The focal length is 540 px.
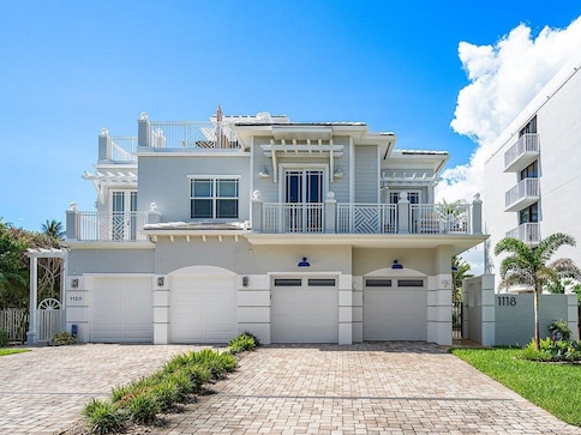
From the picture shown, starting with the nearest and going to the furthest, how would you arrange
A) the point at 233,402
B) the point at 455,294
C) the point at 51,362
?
the point at 233,402 < the point at 51,362 < the point at 455,294

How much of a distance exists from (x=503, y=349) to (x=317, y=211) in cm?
713

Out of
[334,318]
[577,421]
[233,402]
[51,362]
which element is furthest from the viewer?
[334,318]

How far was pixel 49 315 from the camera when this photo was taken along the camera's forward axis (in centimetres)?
1919

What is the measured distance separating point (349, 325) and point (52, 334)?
10.4m

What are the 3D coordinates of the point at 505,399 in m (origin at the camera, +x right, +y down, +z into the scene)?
(3.61, 3.06, 8.96)

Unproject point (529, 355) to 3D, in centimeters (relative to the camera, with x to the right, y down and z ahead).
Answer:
(619, 357, 1381)

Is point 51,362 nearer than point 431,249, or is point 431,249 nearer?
point 51,362

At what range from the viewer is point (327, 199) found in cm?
1707

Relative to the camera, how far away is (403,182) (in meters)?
20.1

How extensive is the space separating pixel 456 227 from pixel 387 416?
10600mm

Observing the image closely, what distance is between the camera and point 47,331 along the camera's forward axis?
19.1 meters

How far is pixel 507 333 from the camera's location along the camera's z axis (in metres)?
17.4

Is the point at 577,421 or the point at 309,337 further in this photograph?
the point at 309,337

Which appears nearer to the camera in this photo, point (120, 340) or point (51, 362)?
point (51, 362)

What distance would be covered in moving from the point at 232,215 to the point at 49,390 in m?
10.1

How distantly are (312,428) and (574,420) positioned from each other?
11.9ft

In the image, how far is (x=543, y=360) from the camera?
44.4ft

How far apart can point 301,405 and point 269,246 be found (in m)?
9.55

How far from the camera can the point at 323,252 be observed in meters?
17.6

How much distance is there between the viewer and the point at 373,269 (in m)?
18.3

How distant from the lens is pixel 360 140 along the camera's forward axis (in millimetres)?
18712

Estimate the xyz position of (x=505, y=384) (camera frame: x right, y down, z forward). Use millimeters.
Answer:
(4120, 3189, 10220)
